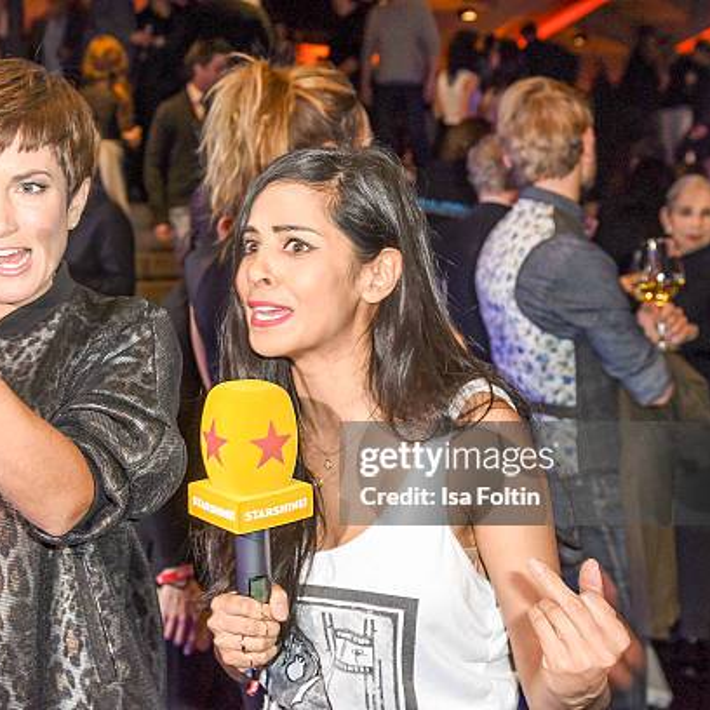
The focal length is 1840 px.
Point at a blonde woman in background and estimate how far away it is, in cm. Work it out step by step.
Position in the image: (241, 155)
Endpoints: (202, 378), (303, 68)
Size in pixels = √((303 − 202)² + (378 − 68)²) = 326 px
Actual size ≈ 43.8 cm
Depth = focal length × actual size / size in pixels = 1840 × 43.8 / 326 = 247.2 cm
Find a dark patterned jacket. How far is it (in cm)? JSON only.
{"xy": [20, 566], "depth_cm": 172.7}
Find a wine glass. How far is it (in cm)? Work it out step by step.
Position in the image: (656, 277)
Endpoints: (656, 239), (660, 348)
Size in pixels = √((660 − 656)² + (348 − 239)²) = 109 px
Actual size ≈ 19.9 cm
Depth = focal length × actual size / size in pixels = 1840 × 19.9 / 109 = 335.9 cm
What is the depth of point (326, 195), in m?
1.856
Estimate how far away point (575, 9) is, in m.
3.302
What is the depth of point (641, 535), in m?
3.007
